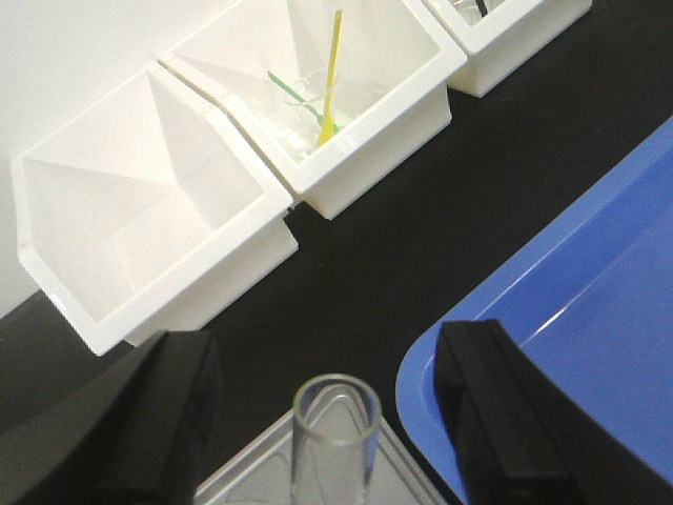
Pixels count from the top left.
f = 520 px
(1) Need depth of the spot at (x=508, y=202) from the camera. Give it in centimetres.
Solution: 32.9 cm
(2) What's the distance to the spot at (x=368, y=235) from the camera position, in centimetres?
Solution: 36.5 cm
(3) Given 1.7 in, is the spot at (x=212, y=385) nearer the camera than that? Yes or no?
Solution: No
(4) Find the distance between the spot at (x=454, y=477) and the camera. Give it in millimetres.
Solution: 206 mm
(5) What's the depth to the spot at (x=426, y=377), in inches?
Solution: 9.5 in
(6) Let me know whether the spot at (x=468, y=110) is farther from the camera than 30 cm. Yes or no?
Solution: Yes
